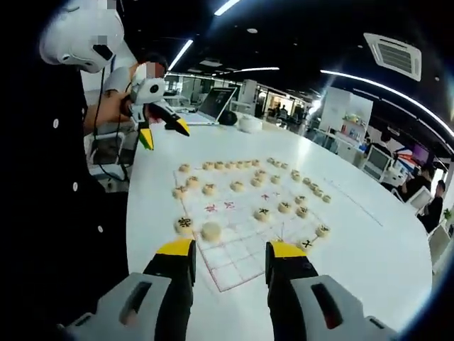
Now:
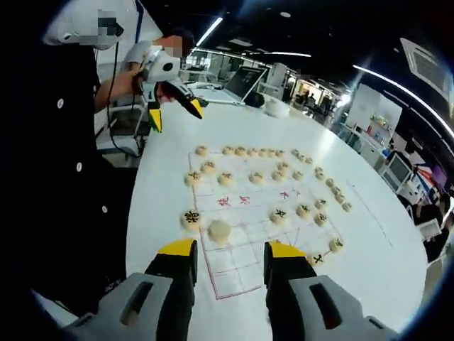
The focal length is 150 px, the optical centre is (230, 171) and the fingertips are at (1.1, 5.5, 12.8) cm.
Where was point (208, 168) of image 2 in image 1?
[192, 182]
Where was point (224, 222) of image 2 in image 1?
[214, 224]
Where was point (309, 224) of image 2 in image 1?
[292, 218]
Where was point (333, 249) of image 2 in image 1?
[320, 235]
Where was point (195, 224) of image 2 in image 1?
[188, 228]
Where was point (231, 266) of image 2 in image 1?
[227, 260]
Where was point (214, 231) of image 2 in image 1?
[207, 231]
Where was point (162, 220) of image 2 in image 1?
[157, 229]
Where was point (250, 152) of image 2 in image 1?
[228, 165]
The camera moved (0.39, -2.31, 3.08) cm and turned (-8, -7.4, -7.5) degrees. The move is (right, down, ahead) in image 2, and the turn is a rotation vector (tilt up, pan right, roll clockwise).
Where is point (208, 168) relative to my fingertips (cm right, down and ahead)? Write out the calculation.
Match in image 1: (192, 182)
Lens distortion: small
Without the rotation = (192, 182) rotated by (8, 7.4, 7.5) degrees = (212, 157)
Disparity in y = 157 - 168 = -11 px
Pixels from centre = 157 - 171 = -14 px
Depth = (focal length * move down - pixels from centre * move ahead) / disparity = (150 * (-2.31) - (-14) * 3.08) / (-11) = (-346.5 - (-43.12)) / (-11) = -303.38 / (-11) = 27.6 cm
Right of the camera: about -4.2 cm
Down from the camera: about -0.5 cm
Offset = (right, down, depth) - fingertips = (-4.2, -0.5, 27.6) - (1.1, 5.5, 12.8) = (-5.3, -6.0, 14.8) cm
If I closed now, would that point be between the fingertips? no
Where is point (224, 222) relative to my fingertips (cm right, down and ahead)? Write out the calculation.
Match in image 1: (214, 224)
Lens distortion: small
Without the rotation = (214, 224) rotated by (8, 7.4, 7.5) degrees = (229, 200)
Disparity in y = 200 - 222 = -22 px
Pixels from centre = 200 - 171 = 29 px
Depth = (focal length * move down - pixels from centre * move ahead) / disparity = (150 * (-2.31) - 29 * 3.08) / (-22) = (-346.5 - 89.32) / (-22) = -435.82 / (-22) = 19.8 cm
Right of the camera: about -0.9 cm
Down from the camera: about 7.0 cm
Offset = (right, down, depth) - fingertips = (-0.9, 7.0, 19.8) - (1.1, 5.5, 12.8) = (-2.0, 1.5, 7.0) cm
If I closed now, would that point be between the fingertips? no
